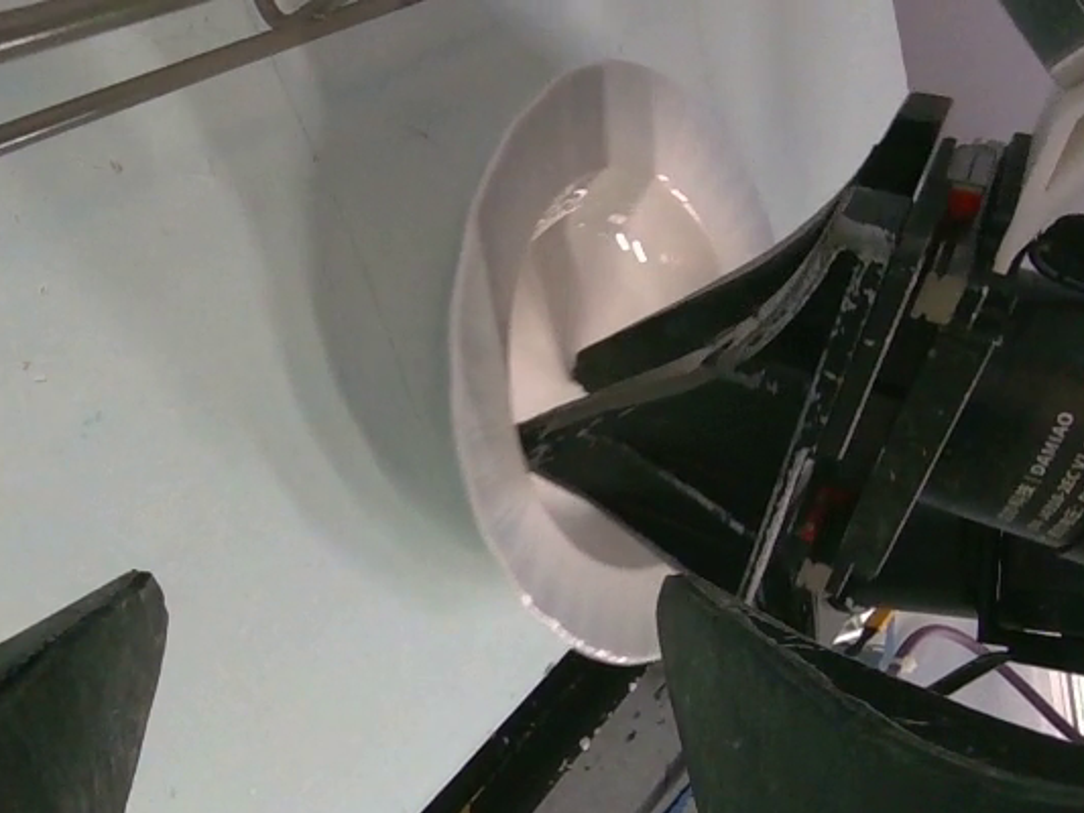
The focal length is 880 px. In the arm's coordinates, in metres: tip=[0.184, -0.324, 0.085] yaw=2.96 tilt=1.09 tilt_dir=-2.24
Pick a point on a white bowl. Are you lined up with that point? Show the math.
White bowl: pixel (617, 208)
Where the gripper would land if it went straight down: (185, 568)
Gap right in the picture ≈ 0.156 m
Gap up in the picture ≈ 0.118 m
Picture right, in the arm's axes = (cos(yaw), sin(yaw)) = (cos(2.96), sin(2.96)) = (-0.984, 0.181)
Picture up, in the arm's axes = (-sin(yaw), cos(yaw)) = (-0.181, -0.984)
Move = gap right × picture right + gap up × picture up = 0.156 × (-0.984, 0.181) + 0.118 × (-0.181, -0.984) = (-0.175, -0.088) m
New position = tip + move = (0.184, -0.324) + (-0.175, -0.088) = (0.009, -0.412) m
Distance to move = √((-0.175)² + (-0.088)²) = 0.196 m
Lined up (within 0.02 m)? 0.196 ≥ 0.02, so no
